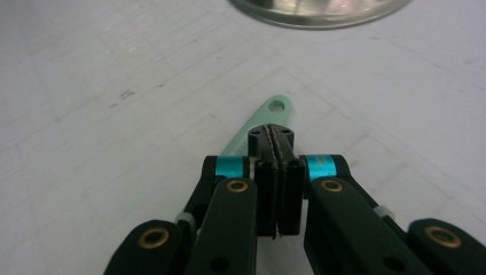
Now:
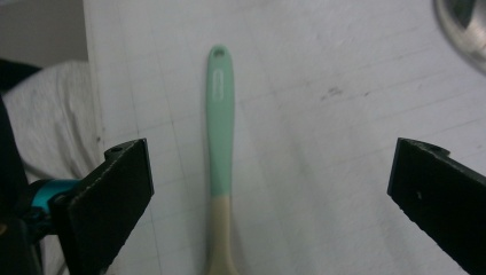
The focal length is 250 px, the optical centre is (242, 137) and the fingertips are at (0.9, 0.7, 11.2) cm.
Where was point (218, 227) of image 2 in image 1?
out of view
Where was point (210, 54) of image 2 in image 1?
out of view
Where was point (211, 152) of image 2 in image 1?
out of view
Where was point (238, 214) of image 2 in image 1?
out of view
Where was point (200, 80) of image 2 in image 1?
out of view
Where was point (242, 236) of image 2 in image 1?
out of view
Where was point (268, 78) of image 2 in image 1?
[52, 108]
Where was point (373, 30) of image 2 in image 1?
[167, 27]
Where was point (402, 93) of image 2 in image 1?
[200, 70]
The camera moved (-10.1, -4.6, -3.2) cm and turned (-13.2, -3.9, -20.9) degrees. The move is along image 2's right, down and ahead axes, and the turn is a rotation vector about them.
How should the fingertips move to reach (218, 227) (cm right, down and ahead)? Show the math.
Match in image 1: out of view, so can't triangulate
Depth ≈ 14.0 cm
Right of the camera = (x - centre x) * depth / focal length = (218 - 242) * 14.0 / 250 = -1.3 cm
Down from the camera = (y - centre y) * depth / focal length = (227 - 137) * 14.0 / 250 = 5.0 cm
Offset = (right, down, depth) - fingertips = (-1.3, 5.0, 14.0) - (0.9, 0.7, 11.2) = (-2.2, 4.3, 2.8) cm
Between the fingers? no
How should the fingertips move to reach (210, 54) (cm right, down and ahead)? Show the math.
Match in image 1: out of view, so can't triangulate
Depth ≈ 18.0 cm
Right of the camera = (x - centre x) * depth / focal length = (210 - 242) * 18.0 / 250 = -2.3 cm
Down from the camera = (y - centre y) * depth / focal length = (54 - 137) * 18.0 / 250 = -6.0 cm
Offset = (right, down, depth) - fingertips = (-2.3, -6.0, 18.0) - (0.9, 0.7, 11.2) = (-3.2, -6.7, 6.8) cm
Between the fingers? no
